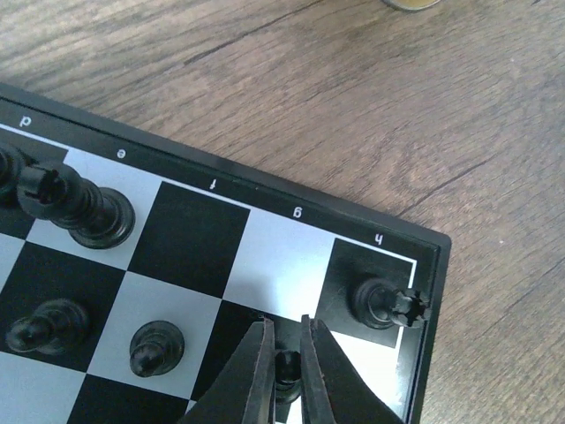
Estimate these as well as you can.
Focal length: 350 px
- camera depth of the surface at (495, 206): 0.159 m
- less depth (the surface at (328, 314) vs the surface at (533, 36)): the surface at (328, 314)
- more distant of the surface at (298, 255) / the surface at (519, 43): the surface at (519, 43)
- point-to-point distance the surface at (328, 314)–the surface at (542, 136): 0.146 m
